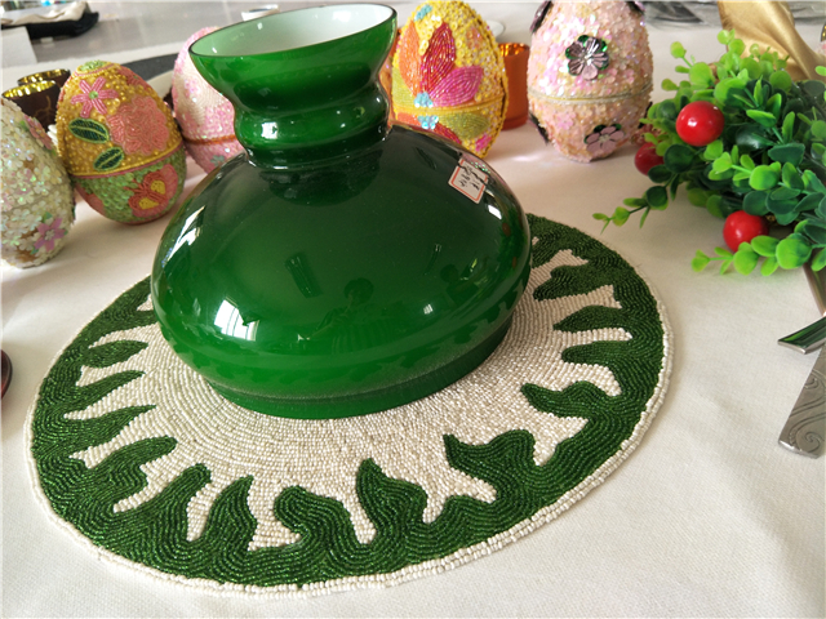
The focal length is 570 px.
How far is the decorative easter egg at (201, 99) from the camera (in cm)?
53.1
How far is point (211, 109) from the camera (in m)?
0.480
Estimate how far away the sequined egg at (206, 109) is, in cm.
53.1
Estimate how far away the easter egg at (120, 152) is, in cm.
51.0
